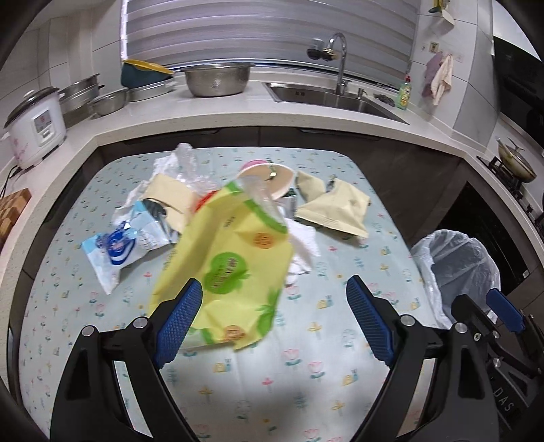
Depth to the surface at [370, 212], please. Use centimeters. Round it.

35

The surface at [400, 282] is further than the surface at [240, 256] by how much? Use centimeters. Round it.

6

Which is nearer to us in this shot, the surface at [199, 264] or the surface at [402, 140]?

surface at [199, 264]

the depth at the surface at [330, 123]? Use centimeters. Round it.

55

How much is the distance from the surface at [400, 282] to the surface at [210, 376]? Use centimeters. Round it.

27

